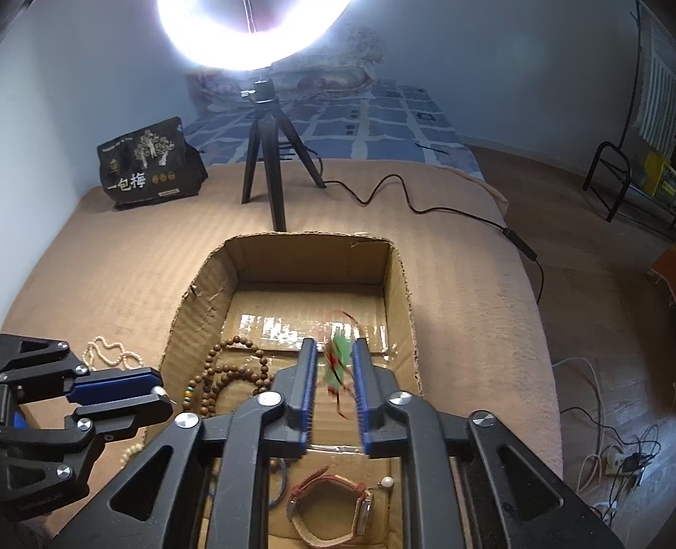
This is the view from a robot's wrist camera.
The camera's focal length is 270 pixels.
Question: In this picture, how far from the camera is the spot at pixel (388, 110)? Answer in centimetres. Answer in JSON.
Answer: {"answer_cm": 77.6}

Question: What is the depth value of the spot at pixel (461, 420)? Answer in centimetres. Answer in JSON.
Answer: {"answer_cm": 7.1}

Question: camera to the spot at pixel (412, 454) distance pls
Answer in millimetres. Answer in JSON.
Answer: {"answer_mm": 56}

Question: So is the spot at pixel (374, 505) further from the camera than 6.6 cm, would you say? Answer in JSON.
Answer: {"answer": true}

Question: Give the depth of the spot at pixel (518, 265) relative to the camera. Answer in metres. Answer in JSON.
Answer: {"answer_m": 0.300}

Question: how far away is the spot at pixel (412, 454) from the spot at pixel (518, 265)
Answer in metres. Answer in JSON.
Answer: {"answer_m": 0.332}

